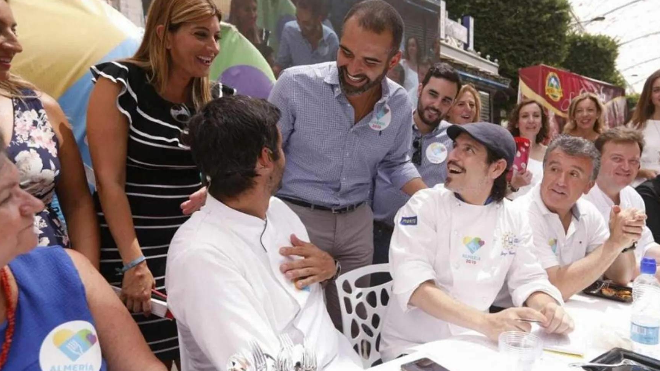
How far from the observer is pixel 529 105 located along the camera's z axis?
4.47 meters

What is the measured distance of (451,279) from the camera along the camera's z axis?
1.99 m

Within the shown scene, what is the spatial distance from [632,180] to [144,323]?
2937mm

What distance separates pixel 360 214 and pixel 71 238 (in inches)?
56.1

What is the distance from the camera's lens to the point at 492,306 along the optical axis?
219cm

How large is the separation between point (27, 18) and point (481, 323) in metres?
2.54

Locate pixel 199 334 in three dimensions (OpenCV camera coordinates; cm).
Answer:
(-37, 42, 134)

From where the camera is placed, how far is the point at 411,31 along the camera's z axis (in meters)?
11.5

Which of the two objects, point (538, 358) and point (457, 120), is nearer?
point (538, 358)

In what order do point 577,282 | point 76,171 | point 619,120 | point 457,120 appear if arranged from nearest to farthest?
point 76,171 → point 577,282 → point 457,120 → point 619,120

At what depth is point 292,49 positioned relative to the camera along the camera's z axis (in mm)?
7778

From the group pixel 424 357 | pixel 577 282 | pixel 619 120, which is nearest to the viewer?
pixel 424 357

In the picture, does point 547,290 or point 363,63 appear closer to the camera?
point 547,290

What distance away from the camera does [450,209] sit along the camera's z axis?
2059 millimetres

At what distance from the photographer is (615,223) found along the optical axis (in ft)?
6.97

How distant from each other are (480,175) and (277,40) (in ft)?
19.7

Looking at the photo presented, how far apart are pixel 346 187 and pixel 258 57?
173 centimetres

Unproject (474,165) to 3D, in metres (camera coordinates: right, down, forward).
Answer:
(0.64, -0.09, 2.06)

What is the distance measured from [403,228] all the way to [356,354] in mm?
558

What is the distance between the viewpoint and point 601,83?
54.7ft

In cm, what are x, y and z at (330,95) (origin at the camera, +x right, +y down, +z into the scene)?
(1, -47, 244)

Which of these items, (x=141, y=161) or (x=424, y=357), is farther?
(x=141, y=161)

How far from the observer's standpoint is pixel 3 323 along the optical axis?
44.5 inches
